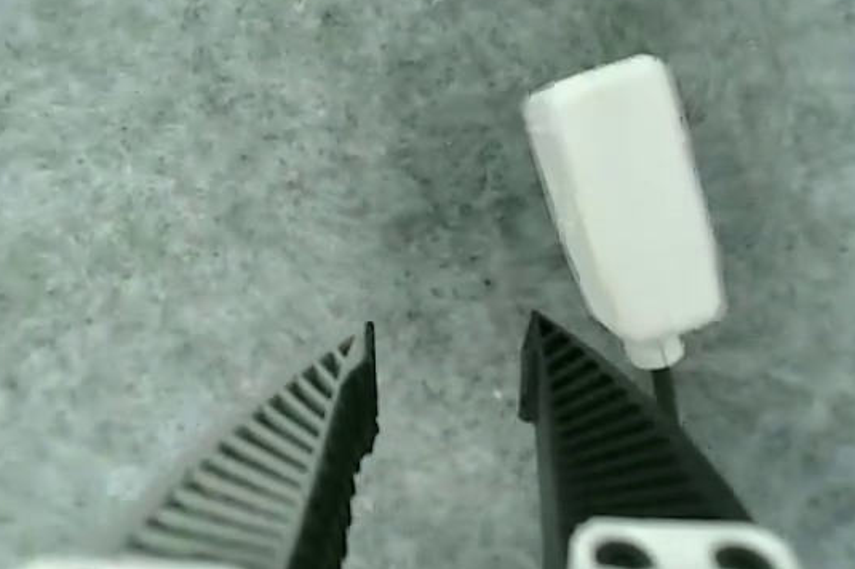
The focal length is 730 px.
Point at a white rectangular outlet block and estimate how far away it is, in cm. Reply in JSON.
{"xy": [627, 203], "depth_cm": 11.7}
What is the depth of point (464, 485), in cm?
14.1
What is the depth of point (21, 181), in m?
0.133
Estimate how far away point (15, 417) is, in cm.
13.4
